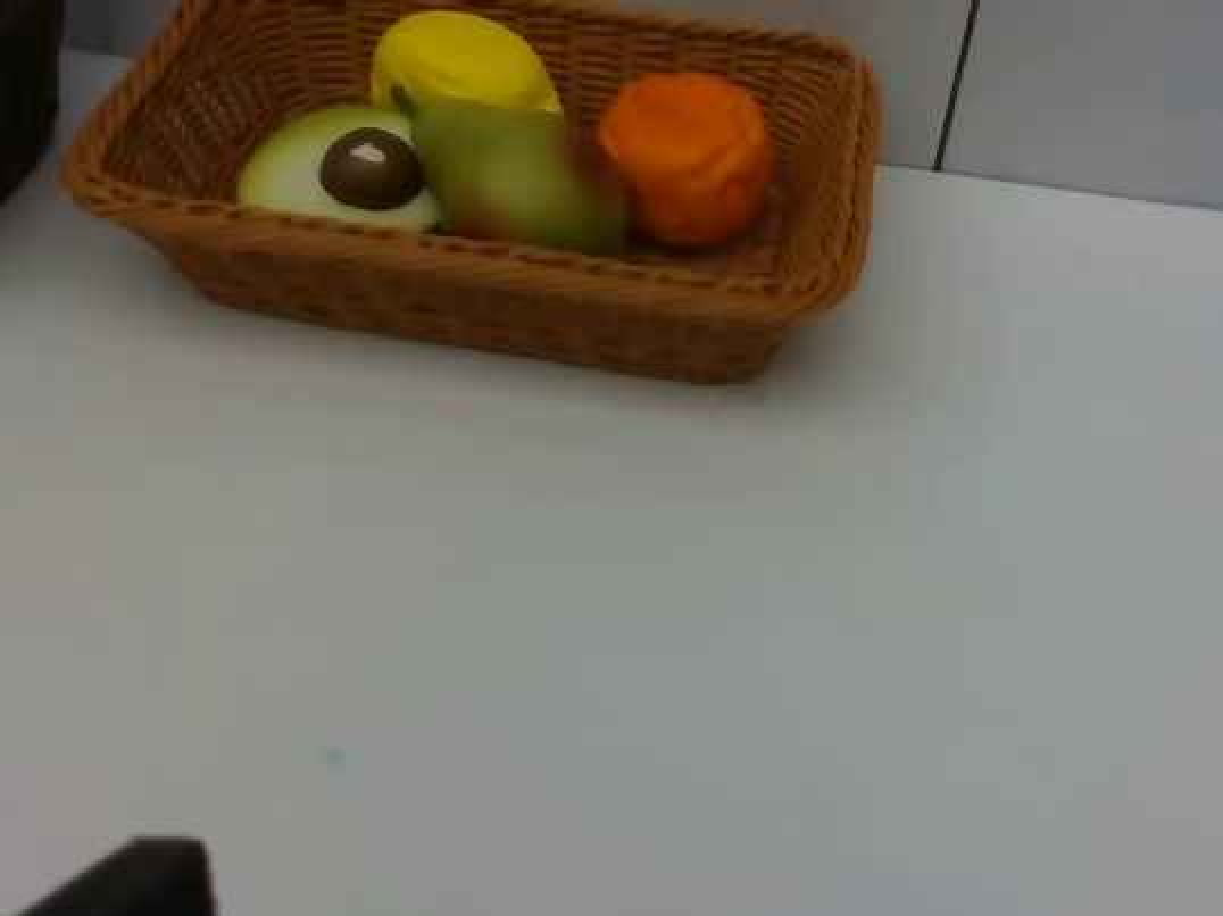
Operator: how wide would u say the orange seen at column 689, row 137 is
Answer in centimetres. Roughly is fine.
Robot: 6 centimetres or so.
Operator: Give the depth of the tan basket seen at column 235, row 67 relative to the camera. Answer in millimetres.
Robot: Looks like 598 millimetres.
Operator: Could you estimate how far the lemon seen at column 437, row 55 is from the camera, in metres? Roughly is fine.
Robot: Maybe 0.56 metres.
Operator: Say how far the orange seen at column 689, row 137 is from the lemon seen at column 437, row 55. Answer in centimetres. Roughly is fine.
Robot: It's about 11 centimetres.
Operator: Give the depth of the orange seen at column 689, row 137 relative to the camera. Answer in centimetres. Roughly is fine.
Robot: Approximately 55 centimetres.
